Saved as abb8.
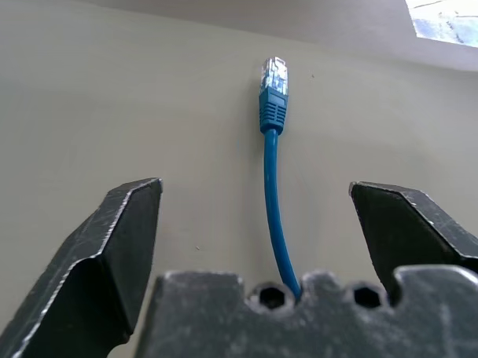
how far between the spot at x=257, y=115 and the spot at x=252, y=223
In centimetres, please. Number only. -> 6.1
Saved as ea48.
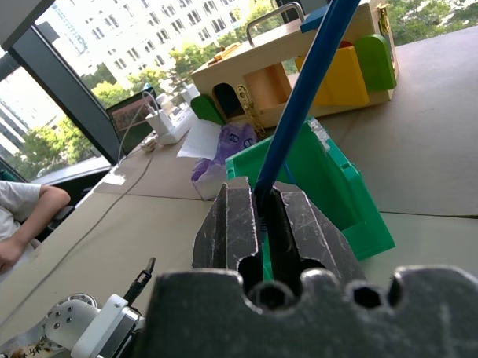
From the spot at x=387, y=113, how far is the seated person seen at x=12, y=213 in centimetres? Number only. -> 107.3
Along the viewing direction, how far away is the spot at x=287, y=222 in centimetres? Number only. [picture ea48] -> 7.7
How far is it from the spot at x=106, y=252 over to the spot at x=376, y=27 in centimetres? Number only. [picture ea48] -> 55.4
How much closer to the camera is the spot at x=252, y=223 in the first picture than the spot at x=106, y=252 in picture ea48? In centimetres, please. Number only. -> 44.2
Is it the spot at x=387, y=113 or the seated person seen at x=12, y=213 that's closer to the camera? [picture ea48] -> spot at x=387, y=113
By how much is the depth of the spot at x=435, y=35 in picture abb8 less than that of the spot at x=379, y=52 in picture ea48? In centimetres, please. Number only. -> 14.9
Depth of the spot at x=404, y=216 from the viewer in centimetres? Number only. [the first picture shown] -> 7.3
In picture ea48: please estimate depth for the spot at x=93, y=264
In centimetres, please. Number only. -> 55.2
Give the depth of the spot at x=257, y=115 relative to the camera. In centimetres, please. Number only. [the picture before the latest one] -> 15.7
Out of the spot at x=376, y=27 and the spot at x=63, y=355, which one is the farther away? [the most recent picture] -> spot at x=376, y=27
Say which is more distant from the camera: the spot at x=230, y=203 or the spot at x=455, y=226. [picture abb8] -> spot at x=230, y=203
